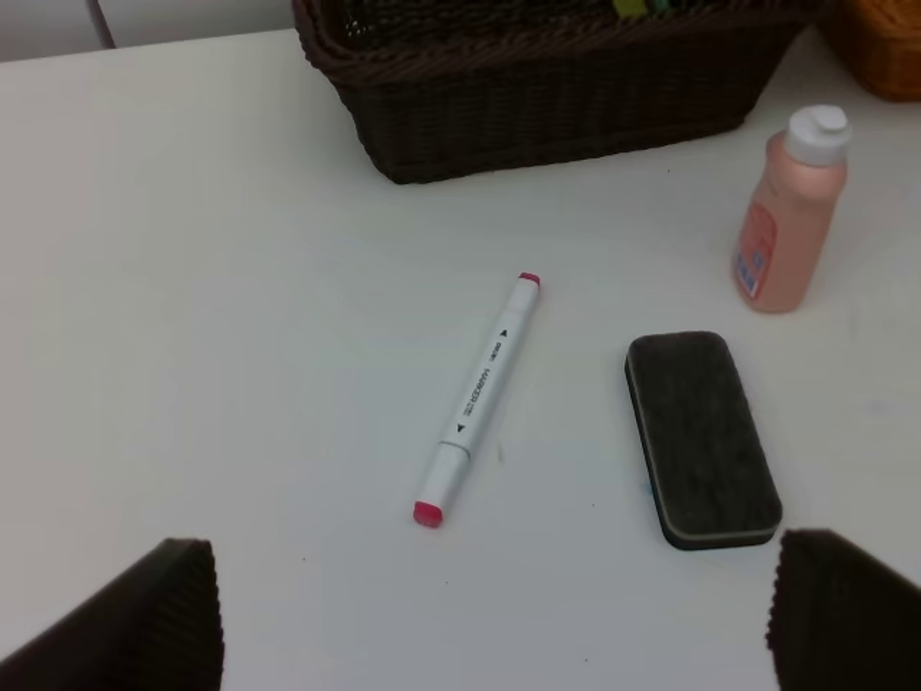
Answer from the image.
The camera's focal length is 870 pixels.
How much space is there between your fingertips and the pink plastic bottle? In metres, please. -> about 0.355 m
The flat black felt eraser: how far in front of the fingers, along the direction the hand points? In metres, please. -> about 0.269 m
How far are the gripper fingertips from the dark olive wicker basket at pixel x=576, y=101? In metres, please. -> about 0.433 m
What left-right shift would put the TCP in line with the flat black felt eraser? In metres, please. -> right: 0.112 m
From the tips of the fingers, how far forward along the approach axis is the slim white marker? In metres, please. -> about 0.302 m
